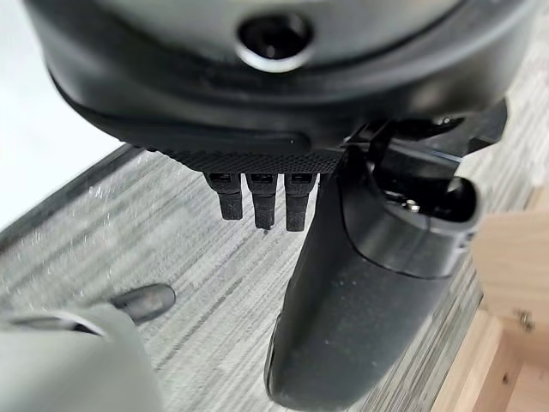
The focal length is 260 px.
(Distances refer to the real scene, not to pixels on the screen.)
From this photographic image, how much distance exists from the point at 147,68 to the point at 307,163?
0.05 m

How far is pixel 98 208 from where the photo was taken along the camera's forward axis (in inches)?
18.87

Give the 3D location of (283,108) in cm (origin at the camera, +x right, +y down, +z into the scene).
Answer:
(-0.1, -2.1, 5.0)

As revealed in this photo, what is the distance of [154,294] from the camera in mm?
508

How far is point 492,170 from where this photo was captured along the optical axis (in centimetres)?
114.1

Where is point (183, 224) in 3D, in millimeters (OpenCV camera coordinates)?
(-215, 15, 540)

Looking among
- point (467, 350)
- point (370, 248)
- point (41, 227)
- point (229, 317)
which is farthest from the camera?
point (467, 350)

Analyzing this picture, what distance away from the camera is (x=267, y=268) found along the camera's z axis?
617mm

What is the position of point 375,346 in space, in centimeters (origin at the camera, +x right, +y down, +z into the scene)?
(2.3, 3.3, 6.7)

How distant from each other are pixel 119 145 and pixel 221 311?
0.39 metres

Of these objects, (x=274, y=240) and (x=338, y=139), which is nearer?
(x=338, y=139)

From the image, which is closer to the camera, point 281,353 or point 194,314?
point 281,353

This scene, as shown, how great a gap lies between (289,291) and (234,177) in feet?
0.20

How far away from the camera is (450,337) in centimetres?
93.6

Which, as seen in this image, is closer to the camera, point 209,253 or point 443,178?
point 443,178

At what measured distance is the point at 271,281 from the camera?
620mm

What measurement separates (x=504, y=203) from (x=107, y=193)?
1487 millimetres

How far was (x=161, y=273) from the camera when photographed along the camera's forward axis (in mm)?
519

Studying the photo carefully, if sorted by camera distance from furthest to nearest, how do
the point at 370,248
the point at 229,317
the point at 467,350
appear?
the point at 467,350
the point at 229,317
the point at 370,248

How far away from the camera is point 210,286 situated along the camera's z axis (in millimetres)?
557

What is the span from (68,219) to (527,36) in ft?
1.96

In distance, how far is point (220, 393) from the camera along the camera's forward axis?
0.56 metres

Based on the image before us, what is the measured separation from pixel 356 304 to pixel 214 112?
0.174 feet
